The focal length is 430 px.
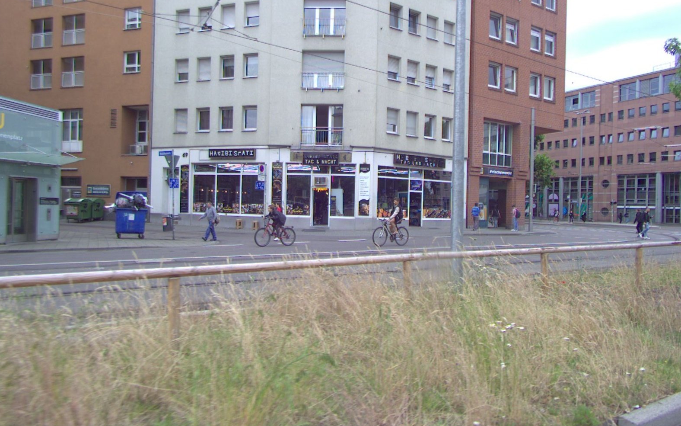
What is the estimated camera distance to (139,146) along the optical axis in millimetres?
28151

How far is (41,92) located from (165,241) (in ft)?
72.9

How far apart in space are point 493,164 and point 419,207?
7.55m

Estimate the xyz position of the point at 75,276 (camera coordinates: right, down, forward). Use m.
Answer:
(-4.75, 1.09, 7.52)

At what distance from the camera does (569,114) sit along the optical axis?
69.7 meters

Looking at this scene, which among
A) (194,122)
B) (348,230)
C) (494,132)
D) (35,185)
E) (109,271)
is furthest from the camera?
(494,132)

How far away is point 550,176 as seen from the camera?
7293 cm

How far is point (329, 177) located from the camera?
959 inches

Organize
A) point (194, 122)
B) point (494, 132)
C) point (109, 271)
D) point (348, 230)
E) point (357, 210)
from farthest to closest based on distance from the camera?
point (494, 132)
point (194, 122)
point (357, 210)
point (348, 230)
point (109, 271)

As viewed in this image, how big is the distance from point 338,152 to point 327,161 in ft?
2.67

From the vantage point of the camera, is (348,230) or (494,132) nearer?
(348,230)

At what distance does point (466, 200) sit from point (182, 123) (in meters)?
18.9

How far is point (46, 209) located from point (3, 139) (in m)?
2.66

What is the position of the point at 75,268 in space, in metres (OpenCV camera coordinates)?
(-5.38, 1.08, 8.52)

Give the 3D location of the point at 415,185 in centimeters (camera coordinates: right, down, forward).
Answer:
(457, -163, 2631)

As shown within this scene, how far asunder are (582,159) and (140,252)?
236 feet

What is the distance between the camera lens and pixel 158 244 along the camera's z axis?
1368cm

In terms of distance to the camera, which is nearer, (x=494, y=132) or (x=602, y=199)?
(x=494, y=132)

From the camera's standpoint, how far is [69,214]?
2582cm

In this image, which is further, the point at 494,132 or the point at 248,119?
the point at 494,132

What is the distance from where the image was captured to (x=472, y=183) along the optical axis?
28.8 meters

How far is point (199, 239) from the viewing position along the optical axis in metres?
16.3

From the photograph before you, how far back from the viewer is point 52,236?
14.8m
